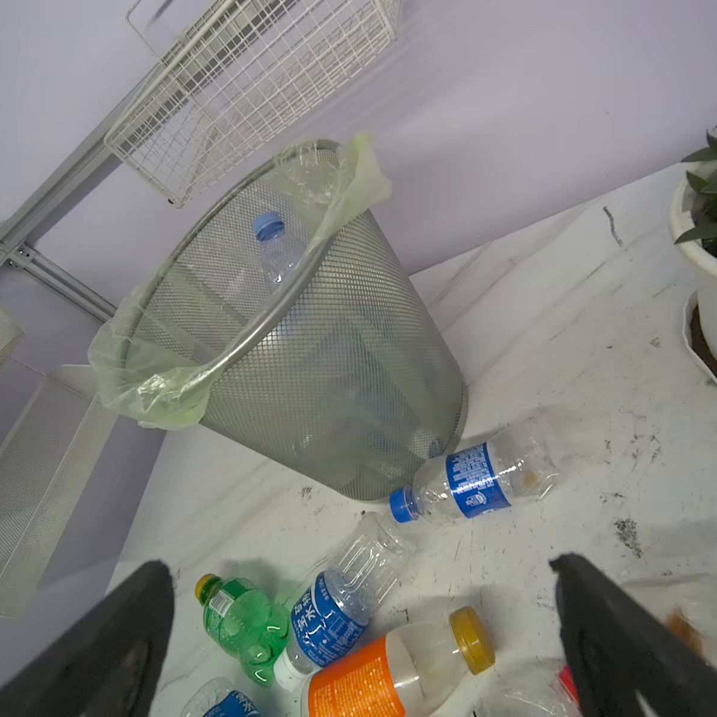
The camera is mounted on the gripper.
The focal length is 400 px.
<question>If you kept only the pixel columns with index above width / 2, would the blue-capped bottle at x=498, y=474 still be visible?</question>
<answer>Yes.</answer>
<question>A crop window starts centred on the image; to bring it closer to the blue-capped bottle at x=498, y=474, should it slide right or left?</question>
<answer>Right.</answer>
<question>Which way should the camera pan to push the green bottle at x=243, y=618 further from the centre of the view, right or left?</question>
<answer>Right.</answer>
